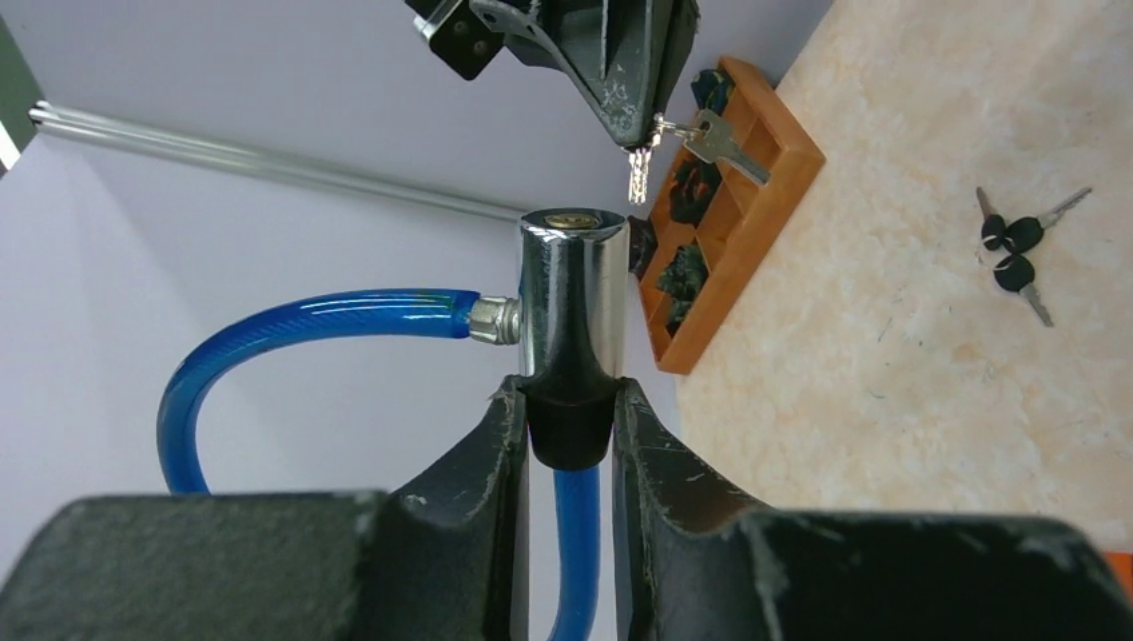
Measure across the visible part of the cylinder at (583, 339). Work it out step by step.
Actual size ~ 2.3 cm
Endpoints: (520, 339), (623, 339)
Apparent size = 623 - 520 = 103 px
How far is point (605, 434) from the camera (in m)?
0.136
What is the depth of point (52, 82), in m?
0.784
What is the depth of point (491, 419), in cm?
11.4
